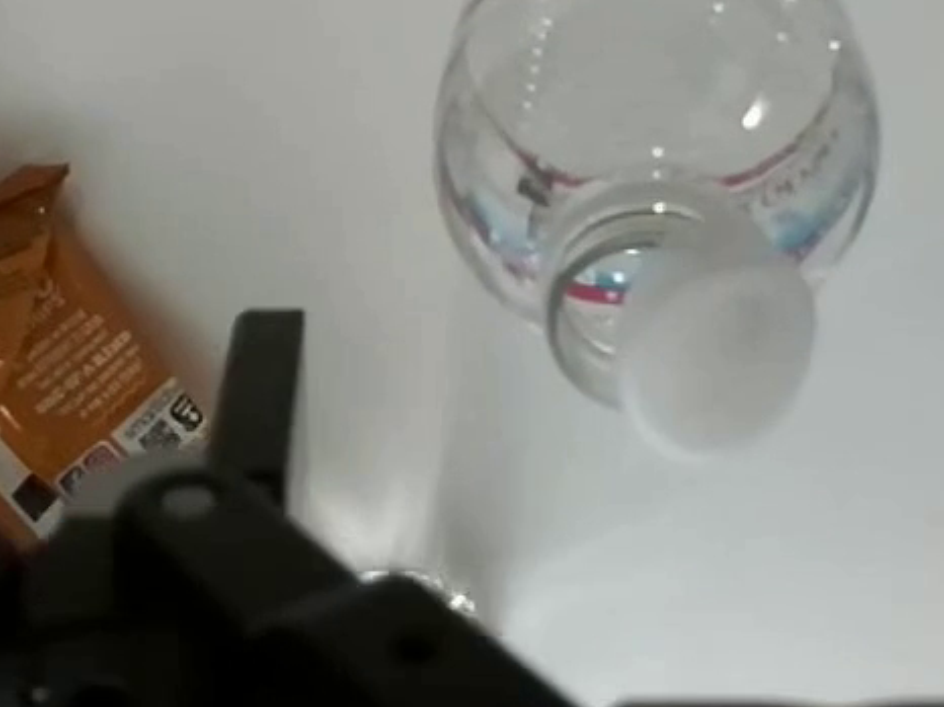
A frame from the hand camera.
Should a centred tool travel away from or towards the left side of the frame to grab the white cap at (x=720, y=302)?
Away from.

If the robot shifts sideways to the camera's left, does it go toward or away from the white cap at (x=720, y=302)?
Away from.

